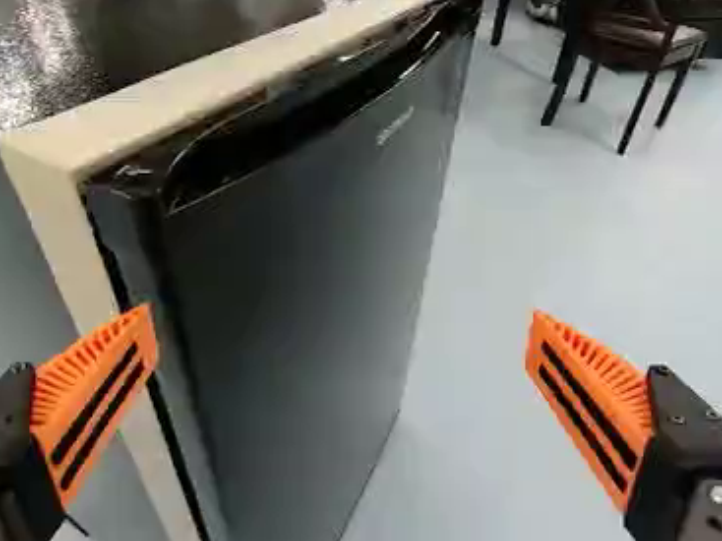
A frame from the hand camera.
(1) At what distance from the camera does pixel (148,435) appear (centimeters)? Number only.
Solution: 32.8
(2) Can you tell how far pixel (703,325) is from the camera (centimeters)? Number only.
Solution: 127.2
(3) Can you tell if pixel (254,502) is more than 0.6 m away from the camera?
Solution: no
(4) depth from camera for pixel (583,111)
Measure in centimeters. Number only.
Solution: 230.2
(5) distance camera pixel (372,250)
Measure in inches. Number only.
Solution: 17.6
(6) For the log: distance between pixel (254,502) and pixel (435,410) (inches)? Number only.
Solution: 25.9
